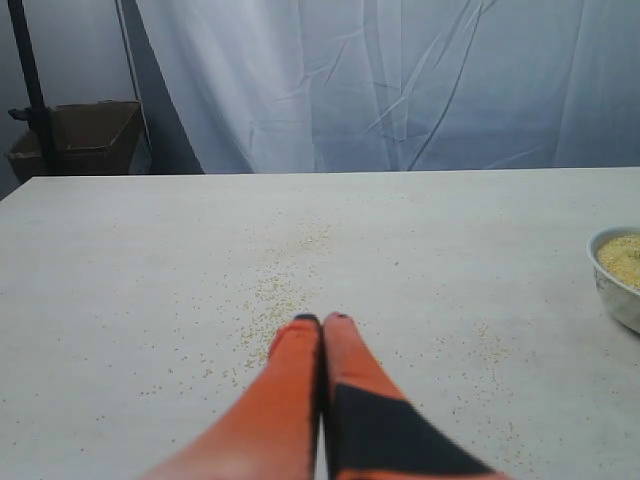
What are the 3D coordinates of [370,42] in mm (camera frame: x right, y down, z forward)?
(84, -280, 789)

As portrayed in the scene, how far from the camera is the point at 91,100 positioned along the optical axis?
3.289 ft

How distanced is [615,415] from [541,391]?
0.047 m

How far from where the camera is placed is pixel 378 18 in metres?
0.774

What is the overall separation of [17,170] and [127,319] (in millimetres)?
635

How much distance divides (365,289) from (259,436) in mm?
409

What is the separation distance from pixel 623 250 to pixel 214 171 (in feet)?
2.320

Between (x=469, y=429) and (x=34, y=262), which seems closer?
(x=469, y=429)

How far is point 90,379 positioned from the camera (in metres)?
0.388

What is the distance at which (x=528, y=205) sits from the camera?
611 millimetres

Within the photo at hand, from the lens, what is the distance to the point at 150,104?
0.992 metres

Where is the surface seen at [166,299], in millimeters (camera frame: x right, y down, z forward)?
(-145, 78, 471)

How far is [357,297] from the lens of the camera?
461 millimetres

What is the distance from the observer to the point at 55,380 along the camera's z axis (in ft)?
1.276

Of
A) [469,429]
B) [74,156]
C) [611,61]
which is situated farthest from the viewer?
[74,156]

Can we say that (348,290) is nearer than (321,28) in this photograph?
Yes

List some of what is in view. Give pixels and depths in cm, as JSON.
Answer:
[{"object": "box", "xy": [81, 135], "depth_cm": 100.8}]

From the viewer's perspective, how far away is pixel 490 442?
32.5cm
